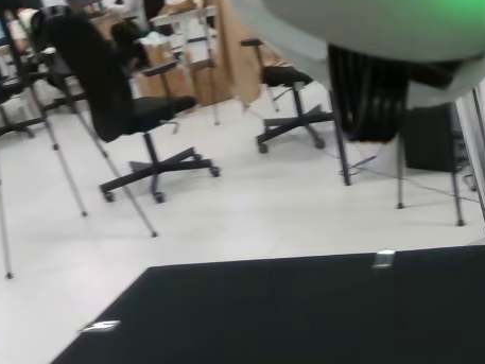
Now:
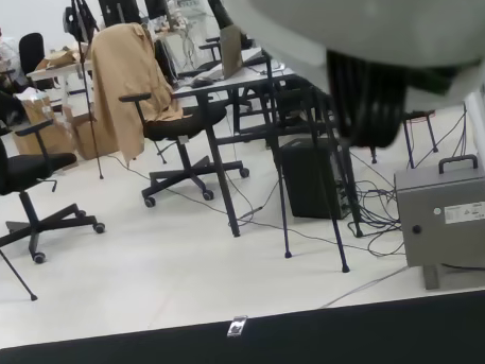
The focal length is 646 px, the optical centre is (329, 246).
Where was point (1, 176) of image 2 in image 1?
[127, 116]
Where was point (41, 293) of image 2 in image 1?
[162, 230]
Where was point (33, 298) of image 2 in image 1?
[154, 235]
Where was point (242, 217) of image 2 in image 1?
[355, 165]
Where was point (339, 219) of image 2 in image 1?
[454, 171]
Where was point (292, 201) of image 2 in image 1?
[407, 151]
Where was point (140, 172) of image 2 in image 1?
[254, 119]
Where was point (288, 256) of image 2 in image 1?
[400, 207]
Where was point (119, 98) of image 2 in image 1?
[240, 41]
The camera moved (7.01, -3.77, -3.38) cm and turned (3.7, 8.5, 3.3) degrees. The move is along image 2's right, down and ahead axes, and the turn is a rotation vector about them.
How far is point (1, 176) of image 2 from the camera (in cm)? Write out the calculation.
In image 1: (127, 116)
Lens distortion: too large to triangulate
Depth by eye ≈ 328.9 cm
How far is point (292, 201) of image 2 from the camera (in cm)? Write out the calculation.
In image 1: (407, 151)
Lens distortion: small
Corrected for the turn = (407, 151) rotated by (-3.7, -8.5, -3.3) degrees = (306, 192)
Shift in x = 306 − 292 = 14 px
Pixels from centre = 306 − 329 = -23 px
Depth = (focal length × move right − pixels from centre × move ahead) / shift = (646 × 7.01 − (-23) × (-3.38)) / 14 = (4528.46 − 77.74) / 14 = 4450.72 / 14 = 317.9 cm
